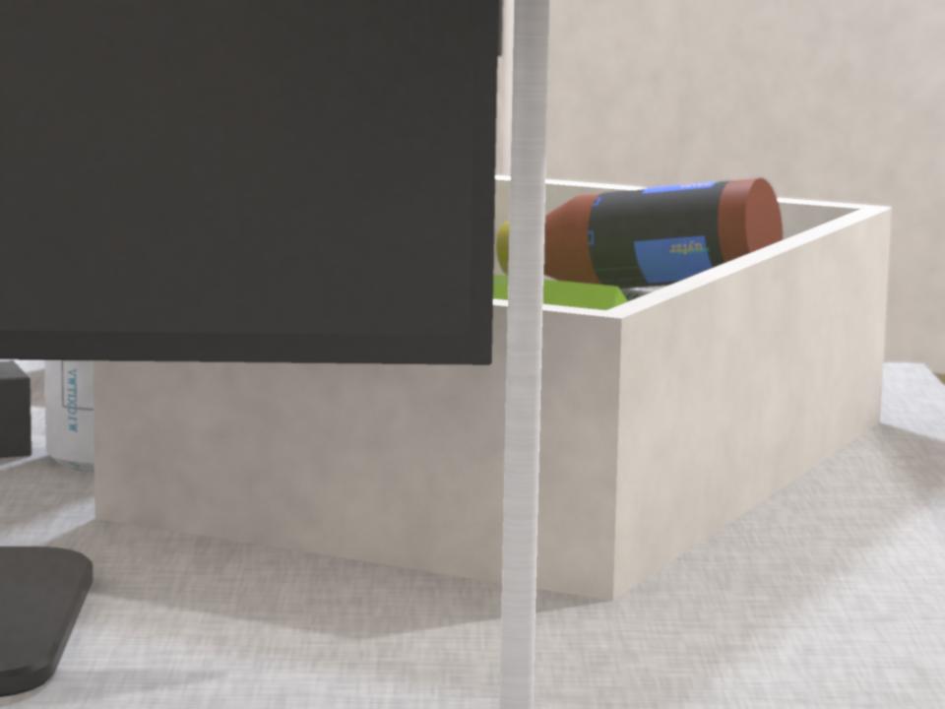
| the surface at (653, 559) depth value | 1.06 m |
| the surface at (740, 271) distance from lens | 1.12 m |
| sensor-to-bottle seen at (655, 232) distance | 1.26 m |
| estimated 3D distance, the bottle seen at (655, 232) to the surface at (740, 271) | 0.14 m |
